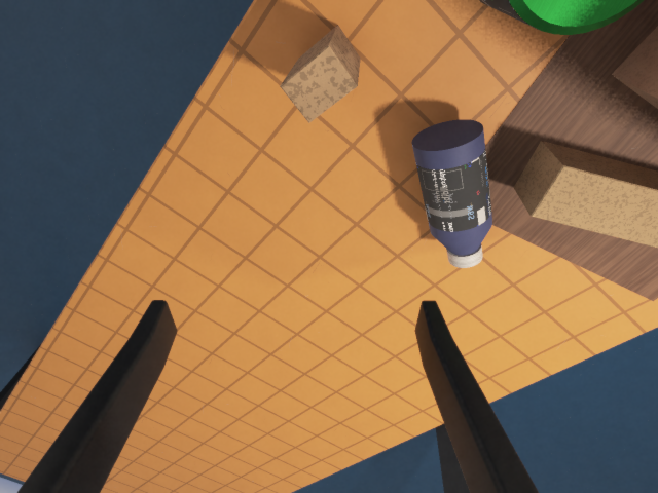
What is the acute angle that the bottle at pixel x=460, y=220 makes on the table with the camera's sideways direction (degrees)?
72
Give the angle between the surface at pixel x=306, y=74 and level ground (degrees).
1
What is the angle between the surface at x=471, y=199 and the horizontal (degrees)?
19
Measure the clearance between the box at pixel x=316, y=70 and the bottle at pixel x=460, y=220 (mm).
69
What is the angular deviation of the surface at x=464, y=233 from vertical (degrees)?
89
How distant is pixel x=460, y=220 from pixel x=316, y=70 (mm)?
158
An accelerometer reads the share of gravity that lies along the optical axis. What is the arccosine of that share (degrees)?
37
